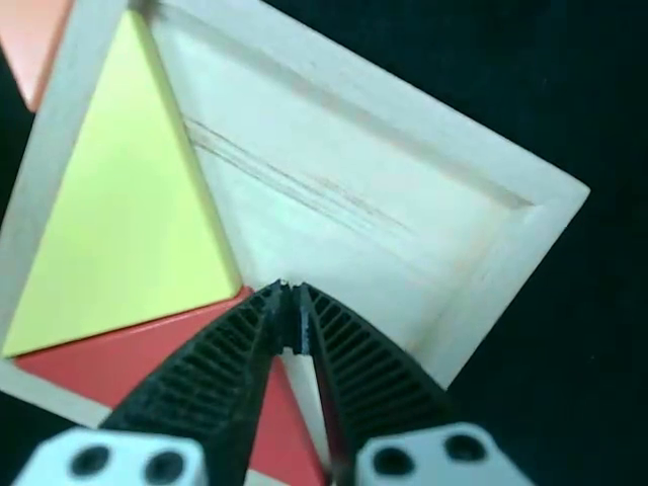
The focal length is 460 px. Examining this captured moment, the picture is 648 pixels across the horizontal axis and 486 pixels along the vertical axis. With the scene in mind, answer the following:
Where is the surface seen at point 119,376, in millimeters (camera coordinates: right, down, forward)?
(-57, 41, 134)

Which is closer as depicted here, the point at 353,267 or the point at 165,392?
the point at 165,392

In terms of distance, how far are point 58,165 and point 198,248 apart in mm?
40

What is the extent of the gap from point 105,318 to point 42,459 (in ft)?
0.198

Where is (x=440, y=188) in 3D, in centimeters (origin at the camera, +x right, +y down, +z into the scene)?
(3.2, -1.2, 12.1)

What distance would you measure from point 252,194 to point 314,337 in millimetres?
41

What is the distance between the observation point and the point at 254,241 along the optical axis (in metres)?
0.126

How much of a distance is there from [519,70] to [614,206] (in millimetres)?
45

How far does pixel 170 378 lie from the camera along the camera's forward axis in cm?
9.2

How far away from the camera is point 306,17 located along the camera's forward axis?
108mm

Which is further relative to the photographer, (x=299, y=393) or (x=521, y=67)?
(x=299, y=393)

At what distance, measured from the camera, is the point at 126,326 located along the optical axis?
130mm

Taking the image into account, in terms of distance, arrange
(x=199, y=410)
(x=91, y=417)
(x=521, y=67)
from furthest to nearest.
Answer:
(x=91, y=417)
(x=521, y=67)
(x=199, y=410)

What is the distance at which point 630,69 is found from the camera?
112 millimetres

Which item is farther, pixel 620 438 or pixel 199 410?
pixel 620 438

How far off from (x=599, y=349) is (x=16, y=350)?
0.550ft

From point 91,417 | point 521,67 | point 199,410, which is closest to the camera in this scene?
point 199,410

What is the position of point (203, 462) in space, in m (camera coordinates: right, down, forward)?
(-0.018, 0.036, 0.074)

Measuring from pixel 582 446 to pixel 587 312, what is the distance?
0.047 meters

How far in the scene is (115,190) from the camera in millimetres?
117

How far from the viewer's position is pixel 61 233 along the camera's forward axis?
0.121 m

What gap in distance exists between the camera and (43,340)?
0.130 meters

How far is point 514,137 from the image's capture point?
11.7 centimetres
